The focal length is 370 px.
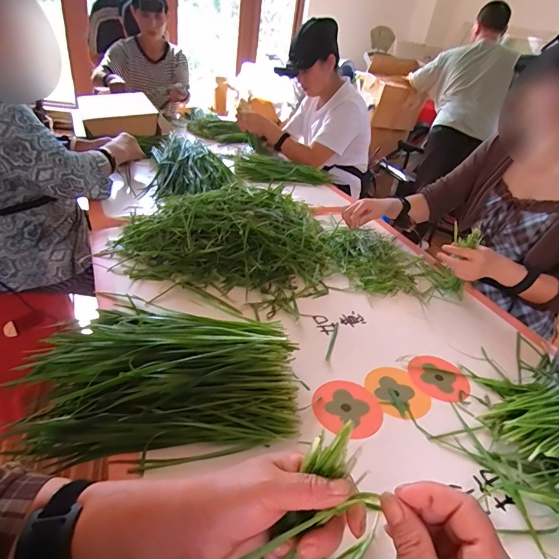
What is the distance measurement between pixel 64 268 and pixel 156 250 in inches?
16.05

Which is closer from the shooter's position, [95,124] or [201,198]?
[201,198]

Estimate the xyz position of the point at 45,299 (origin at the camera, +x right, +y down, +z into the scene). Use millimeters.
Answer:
(-643, 56, 1015)

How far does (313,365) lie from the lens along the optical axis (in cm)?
57.2

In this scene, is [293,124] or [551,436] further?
[293,124]

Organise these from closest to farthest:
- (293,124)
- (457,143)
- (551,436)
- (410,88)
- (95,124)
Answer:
1. (551,436)
2. (95,124)
3. (293,124)
4. (457,143)
5. (410,88)

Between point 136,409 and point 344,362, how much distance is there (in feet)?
1.024

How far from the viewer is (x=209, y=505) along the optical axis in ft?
0.776

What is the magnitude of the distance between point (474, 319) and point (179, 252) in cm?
60.6

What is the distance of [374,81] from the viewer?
2511 millimetres

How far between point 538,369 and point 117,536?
68.4 cm

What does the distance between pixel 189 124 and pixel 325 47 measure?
0.622 m

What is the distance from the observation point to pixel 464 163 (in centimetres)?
95.7

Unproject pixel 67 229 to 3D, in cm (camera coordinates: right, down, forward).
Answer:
(-57.1, -13.5, 99.5)

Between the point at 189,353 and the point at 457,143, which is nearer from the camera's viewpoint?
the point at 189,353

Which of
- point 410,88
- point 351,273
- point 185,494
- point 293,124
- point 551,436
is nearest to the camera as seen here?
point 185,494

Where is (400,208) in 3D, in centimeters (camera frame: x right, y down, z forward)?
(31.2, -18.1, 94.8)

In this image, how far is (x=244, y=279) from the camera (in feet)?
2.361

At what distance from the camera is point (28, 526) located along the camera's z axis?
248 mm

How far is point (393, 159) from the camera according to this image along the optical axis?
8.882 ft

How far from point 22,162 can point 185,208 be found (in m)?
0.378

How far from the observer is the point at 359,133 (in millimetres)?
1401

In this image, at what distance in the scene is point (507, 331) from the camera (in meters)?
0.729
